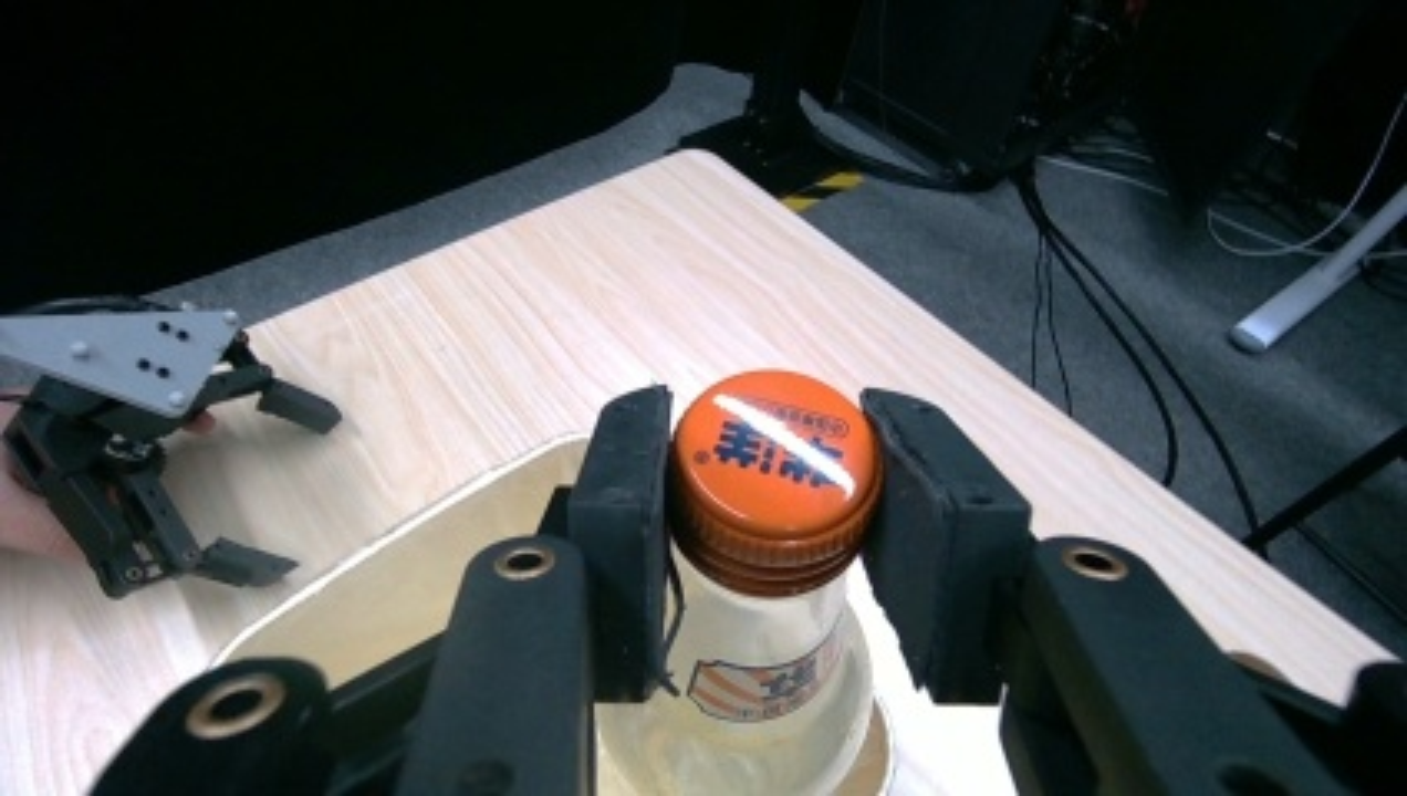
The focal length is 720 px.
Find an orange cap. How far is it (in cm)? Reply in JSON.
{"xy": [774, 462], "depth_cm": 8.9}
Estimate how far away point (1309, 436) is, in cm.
129.8
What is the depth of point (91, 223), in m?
0.953
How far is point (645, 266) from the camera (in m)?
0.533
